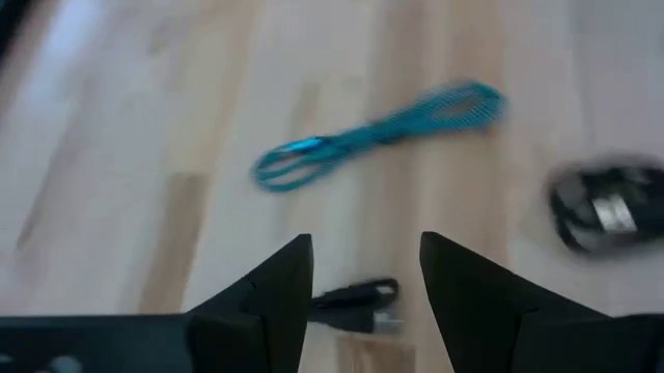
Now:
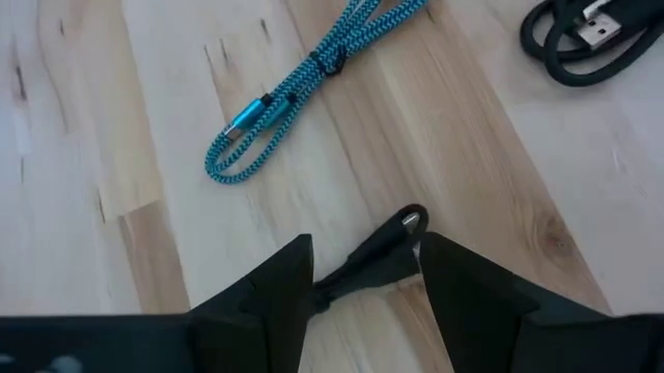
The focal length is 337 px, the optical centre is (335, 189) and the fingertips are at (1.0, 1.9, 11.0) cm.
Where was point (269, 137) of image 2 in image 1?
[312, 168]
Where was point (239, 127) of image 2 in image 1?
[293, 151]
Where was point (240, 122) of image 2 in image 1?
[296, 148]
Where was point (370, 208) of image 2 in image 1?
[360, 261]
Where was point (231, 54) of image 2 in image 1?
[317, 97]
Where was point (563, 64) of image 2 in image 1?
[574, 228]
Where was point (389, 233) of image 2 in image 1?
[360, 293]
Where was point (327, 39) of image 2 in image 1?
[396, 117]
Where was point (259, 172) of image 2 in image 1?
[293, 192]
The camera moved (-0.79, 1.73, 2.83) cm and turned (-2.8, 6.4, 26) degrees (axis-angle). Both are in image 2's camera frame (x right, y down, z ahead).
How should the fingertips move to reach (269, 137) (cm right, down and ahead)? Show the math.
In image 1: (312, 168)
Lens distortion: small
With the camera's turn undone = (312, 168) rotated by (2.8, -6.4, -26) degrees = (264, 172)
Parallax in y = 172 - 137 = 35 px
Pixels from centre = 172 - 189 = -17 px
Depth = (focal length × move down - pixels from centre × move ahead) / parallax = (337 × 1.73 - (-17) × 2.83) / 35 = (583.01 - (-48.11)) / 35 = 631.12 / 35 = 18.0 cm
Right of the camera = (x - centre x) × depth / focal length = (269 - 335) × 18.0 / 337 = -3.5 cm
Down from the camera = (y - centre y) × depth / focal length = (137 - 189) × 18.0 / 337 = -2.8 cm
From the fingertips = (right, down, depth) - fingertips = (-3.5, -2.8, 18.0) - (1.0, 1.9, 11.0) = (-4.5, -4.7, 7.0) cm
Would the fingertips close on that exact spot? no
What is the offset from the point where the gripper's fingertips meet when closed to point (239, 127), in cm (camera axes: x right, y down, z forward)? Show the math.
In image 1: (293, 151)
Lens distortion: small
With the camera's turn undone = (293, 151) rotated by (2.8, -6.4, -26) degrees = (238, 165)
Parallax in y = 165 - 127 = 38 px
Pixels from centre = 165 - 189 = -24 px
Depth = (focal length × move down - pixels from centre × move ahead) / parallax = (337 × 1.73 - (-24) × 2.83) / 38 = (583.01 - (-67.92)) / 38 = 650.93 / 38 = 17.1 cm
Right of the camera = (x - centre x) × depth / focal length = (239 - 335) × 17.1 / 337 = -4.9 cm
Down from the camera = (y - centre y) × depth / focal length = (127 - 189) × 17.1 / 337 = -3.1 cm
From the fingertips = (right, down, depth) - fingertips = (-4.9, -3.1, 17.1) - (1.0, 1.9, 11.0) = (-5.9, -5.0, 6.1) cm
Would the fingertips close on that exact spot? no
